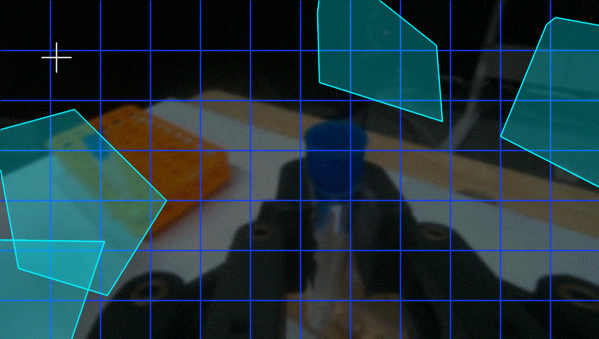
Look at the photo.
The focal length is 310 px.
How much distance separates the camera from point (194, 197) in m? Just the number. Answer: 0.33
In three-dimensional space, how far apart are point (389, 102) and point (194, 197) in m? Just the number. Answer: 1.73
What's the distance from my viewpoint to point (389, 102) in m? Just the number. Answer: 1.87
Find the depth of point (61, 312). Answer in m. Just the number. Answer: 0.26
